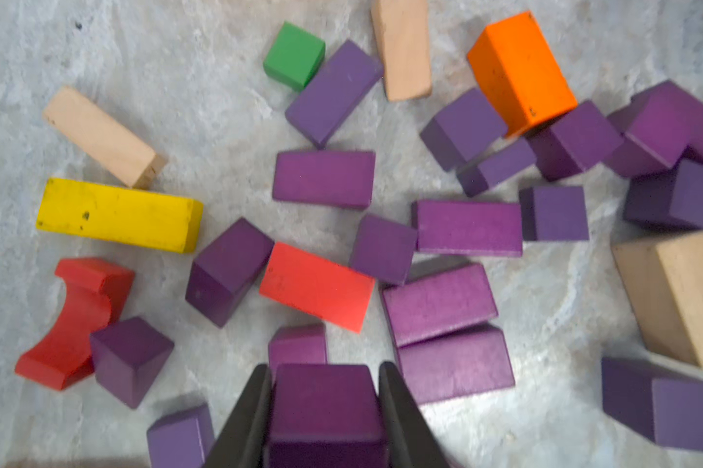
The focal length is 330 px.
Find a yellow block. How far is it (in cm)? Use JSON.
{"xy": [95, 211], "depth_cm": 18.9}
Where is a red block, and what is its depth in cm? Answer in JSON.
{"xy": [56, 363], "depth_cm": 16.8}
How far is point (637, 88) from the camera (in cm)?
21.0
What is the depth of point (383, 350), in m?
0.190
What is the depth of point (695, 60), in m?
0.211
